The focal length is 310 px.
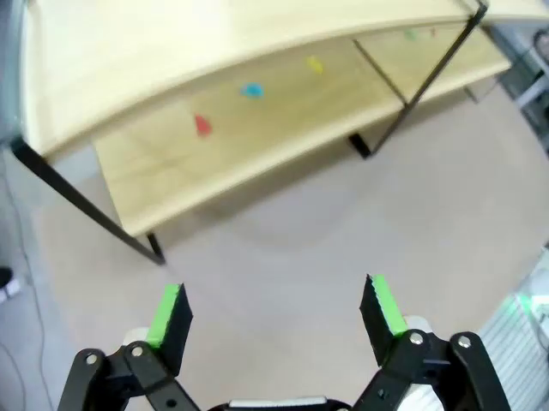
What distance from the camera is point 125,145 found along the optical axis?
329 millimetres

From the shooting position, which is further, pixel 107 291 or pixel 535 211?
pixel 535 211

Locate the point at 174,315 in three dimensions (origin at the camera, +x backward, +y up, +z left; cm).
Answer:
(-11.4, -4.2, 4.0)

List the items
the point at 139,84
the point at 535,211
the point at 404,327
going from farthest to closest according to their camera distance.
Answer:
the point at 535,211 → the point at 139,84 → the point at 404,327

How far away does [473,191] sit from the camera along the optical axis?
22.50 inches

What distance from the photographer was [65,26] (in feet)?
0.52

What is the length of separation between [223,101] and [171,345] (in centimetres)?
31.8

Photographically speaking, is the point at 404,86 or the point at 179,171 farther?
the point at 404,86

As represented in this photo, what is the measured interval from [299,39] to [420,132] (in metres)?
0.52

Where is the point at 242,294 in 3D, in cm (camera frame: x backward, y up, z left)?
(-45.5, -12.7, 5.0)

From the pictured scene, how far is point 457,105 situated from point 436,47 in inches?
9.15

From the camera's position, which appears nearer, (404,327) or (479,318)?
(404,327)

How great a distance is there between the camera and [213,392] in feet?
1.32

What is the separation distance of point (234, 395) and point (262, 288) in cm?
17.3

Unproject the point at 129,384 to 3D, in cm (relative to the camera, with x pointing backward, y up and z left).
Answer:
(-8.5, -5.9, 4.9)

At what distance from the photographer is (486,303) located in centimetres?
49.8

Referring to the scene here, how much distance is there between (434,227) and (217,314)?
41.4 centimetres

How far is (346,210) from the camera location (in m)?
0.52

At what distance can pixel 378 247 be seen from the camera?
505 mm

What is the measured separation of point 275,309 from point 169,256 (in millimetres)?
182

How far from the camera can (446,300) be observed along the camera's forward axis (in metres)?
0.49

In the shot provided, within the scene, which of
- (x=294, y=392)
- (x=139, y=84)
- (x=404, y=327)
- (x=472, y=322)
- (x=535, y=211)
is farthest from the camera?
(x=535, y=211)

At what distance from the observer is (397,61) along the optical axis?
43.6 centimetres
